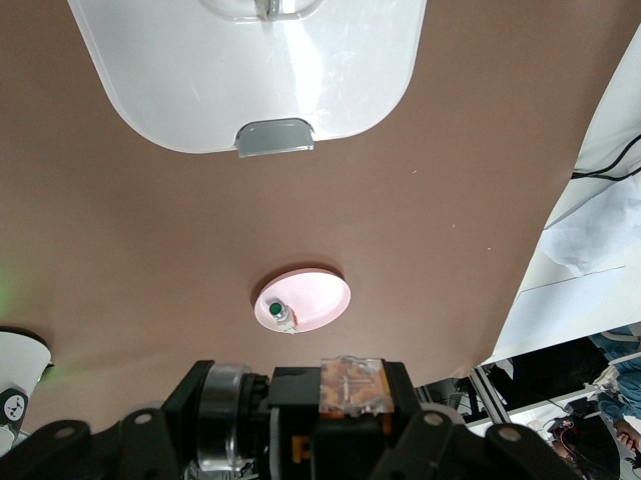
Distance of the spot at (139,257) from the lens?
The distance between the lens and the spot at (139,257) is 58.4 cm.
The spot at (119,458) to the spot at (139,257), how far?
A straight line from the spot at (119,458) to the spot at (139,257) would be 53.5 cm long.
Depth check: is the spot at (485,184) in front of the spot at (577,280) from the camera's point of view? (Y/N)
Y.
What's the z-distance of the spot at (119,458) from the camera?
The depth of the spot at (119,458) is 10.0 cm.
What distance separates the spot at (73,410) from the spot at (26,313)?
In the real scene, the spot at (73,410) and the spot at (26,313) are separated by 36.0 cm, point to point.
